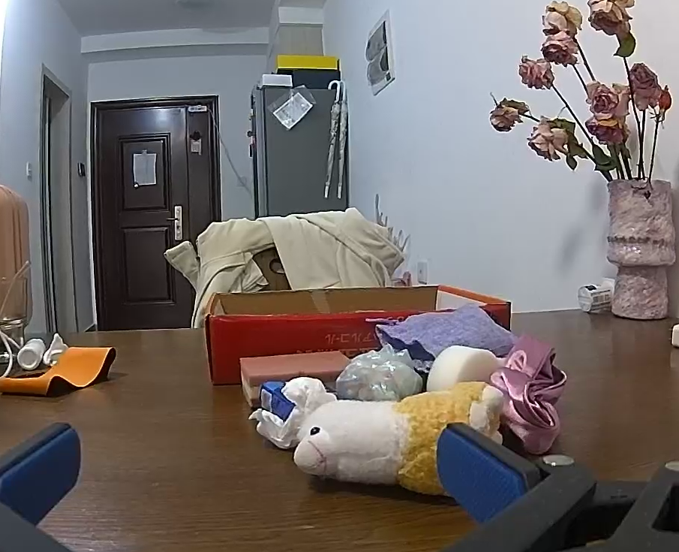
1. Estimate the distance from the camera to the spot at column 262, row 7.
4.19 m
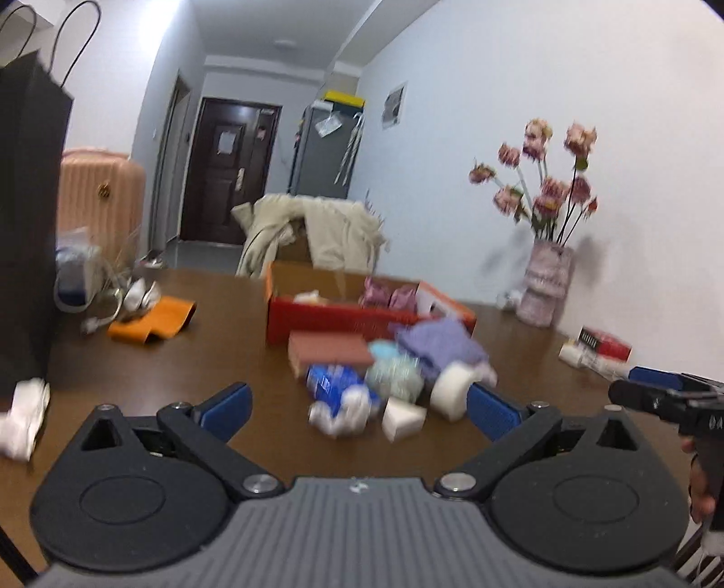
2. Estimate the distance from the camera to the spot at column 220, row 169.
4.27 m
